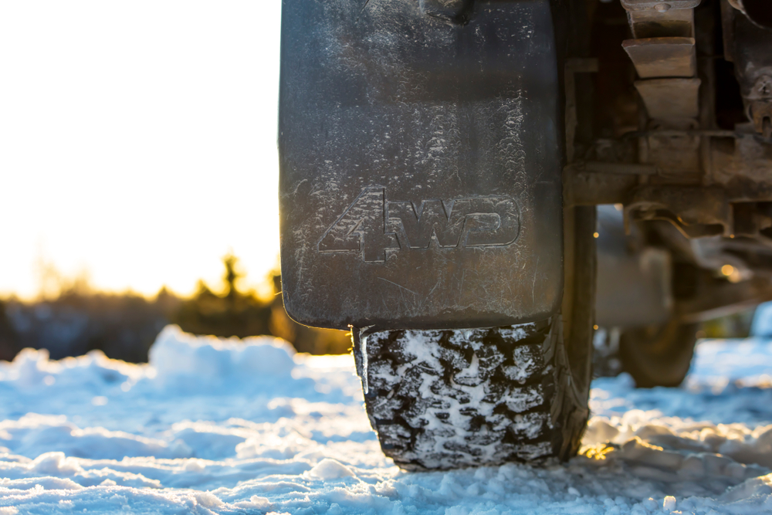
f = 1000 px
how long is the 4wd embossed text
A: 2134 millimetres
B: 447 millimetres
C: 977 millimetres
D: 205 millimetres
D: 205 millimetres

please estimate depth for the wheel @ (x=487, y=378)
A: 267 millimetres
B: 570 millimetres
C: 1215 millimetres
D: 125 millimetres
C: 1215 millimetres

